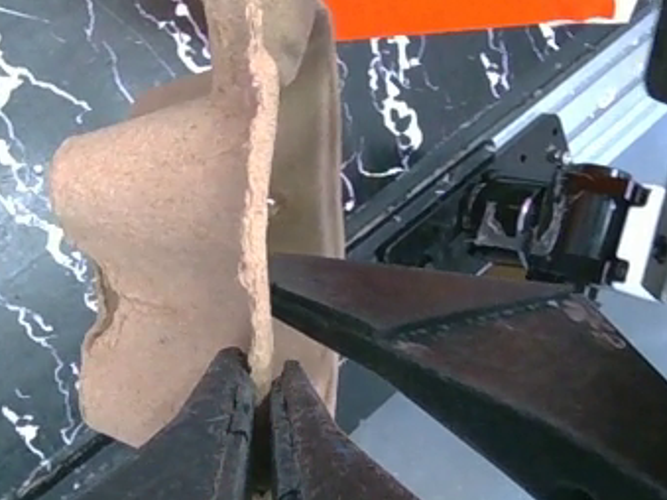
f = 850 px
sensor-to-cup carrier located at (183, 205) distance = 5in
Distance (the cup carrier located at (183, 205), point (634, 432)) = 3in
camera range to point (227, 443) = 4in
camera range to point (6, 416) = 18in
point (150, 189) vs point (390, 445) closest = Point (150, 189)
